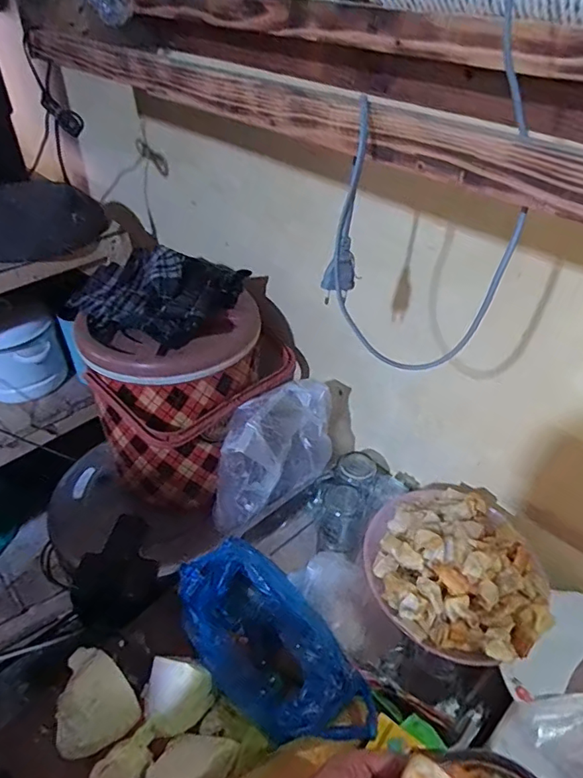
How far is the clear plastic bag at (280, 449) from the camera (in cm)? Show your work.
Edges: (326, 385), (222, 534)
True span ≈ 27.8 cm
Span in pixels = √((326 − 222)² + (534 − 385)²) = 182 px
Focal length ≈ 530 px
Distance from the camera = focal length × true span / span in pixels = 530 × 27.8 / 182 = 81.0 cm
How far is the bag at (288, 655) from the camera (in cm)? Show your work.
Edges: (227, 539), (363, 743)
True span ≈ 29.2 cm
Span in pixels = √((363 − 227)² + (743 − 539)²) = 245 px
Distance from the camera = focal length × true span / span in pixels = 530 × 29.2 / 245 = 63.2 cm
